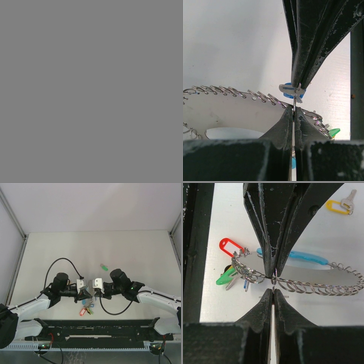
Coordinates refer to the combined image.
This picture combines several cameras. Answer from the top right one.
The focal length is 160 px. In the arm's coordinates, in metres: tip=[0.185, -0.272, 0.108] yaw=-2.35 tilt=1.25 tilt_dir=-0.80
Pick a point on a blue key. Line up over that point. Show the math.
Blue key: pixel (289, 89)
Spot straight below the gripper: (289, 127)
Offset right in the image ≈ -0.005 m
Offset up in the image ≈ 0.016 m
Image right, in the arm's axes = (cos(yaw), sin(yaw)) = (cos(-2.35), sin(-2.35)) = (-0.703, -0.711)
Image up, in the arm's axes = (-sin(yaw), cos(yaw)) = (0.711, -0.703)
Move = offset right × image right + offset up × image up = -0.005 × (-0.703, -0.711) + 0.016 × (0.711, -0.703) = (0.015, -0.008) m
Goal = tip + move = (0.185, -0.272) + (0.015, -0.008) = (0.200, -0.280) m
Length of the move = √(0.015² + (-0.008)²) = 0.017 m
Lined up already (within 0.02 m)? 0.017 < 0.02, so yes
